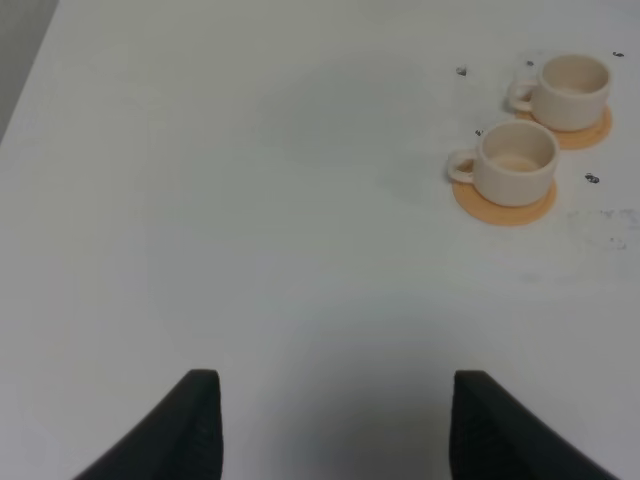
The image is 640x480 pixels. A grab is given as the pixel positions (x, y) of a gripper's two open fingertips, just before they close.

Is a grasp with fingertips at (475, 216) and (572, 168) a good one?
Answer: Yes

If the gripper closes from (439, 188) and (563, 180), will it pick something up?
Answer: Yes

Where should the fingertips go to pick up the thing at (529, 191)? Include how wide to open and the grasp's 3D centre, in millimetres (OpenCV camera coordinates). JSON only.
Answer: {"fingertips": [[443, 190], [563, 168]], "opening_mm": 83, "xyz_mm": [120, -43, 411]}

